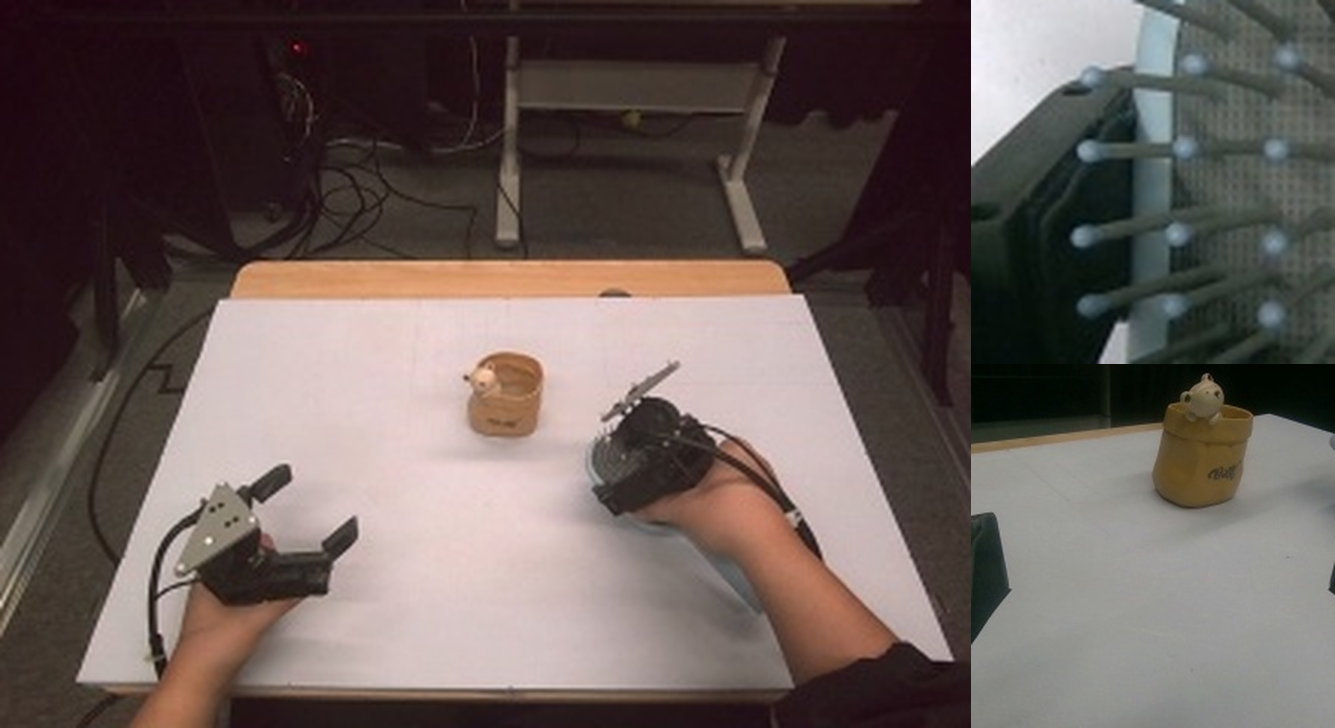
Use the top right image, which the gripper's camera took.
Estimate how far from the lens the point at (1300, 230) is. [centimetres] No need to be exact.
approx. 8 centimetres
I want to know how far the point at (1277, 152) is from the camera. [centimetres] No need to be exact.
approx. 8 centimetres
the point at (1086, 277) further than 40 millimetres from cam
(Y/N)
Y
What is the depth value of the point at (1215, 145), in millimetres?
approx. 81 millimetres
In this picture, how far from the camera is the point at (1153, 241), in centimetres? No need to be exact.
approx. 9 centimetres
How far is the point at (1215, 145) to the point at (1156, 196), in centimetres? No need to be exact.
approx. 1 centimetre
